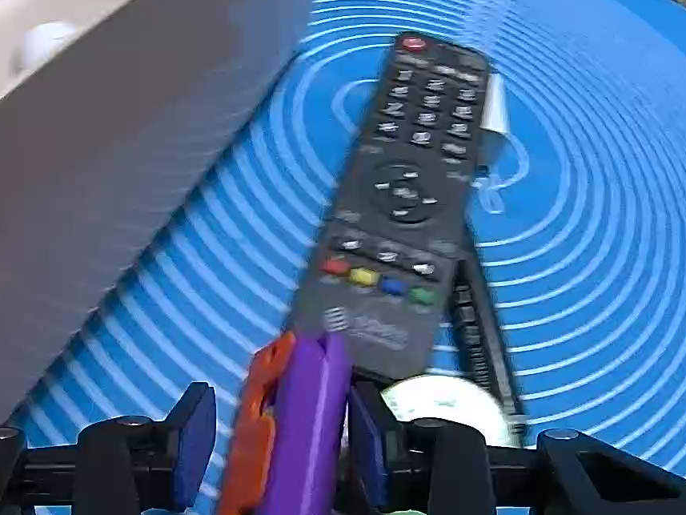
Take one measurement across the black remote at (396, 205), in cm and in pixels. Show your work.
Real span ≈ 4.9 cm
Endpoints: (337, 186), (464, 227)
Apparent span = √((464 - 337)² + (227 - 186)²) = 133 px
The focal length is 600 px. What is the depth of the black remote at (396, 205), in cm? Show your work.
Distance = focal length × real span / apparent span = 600 × 4.9 / 133 = 22.1 cm
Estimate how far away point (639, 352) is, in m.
0.224
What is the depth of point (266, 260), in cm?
22.8
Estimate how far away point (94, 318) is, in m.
0.206
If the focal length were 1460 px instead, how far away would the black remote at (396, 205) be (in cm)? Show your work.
Distance = focal length × real span / apparent span = 1460 × 4.9 / 133 = 53.8 cm
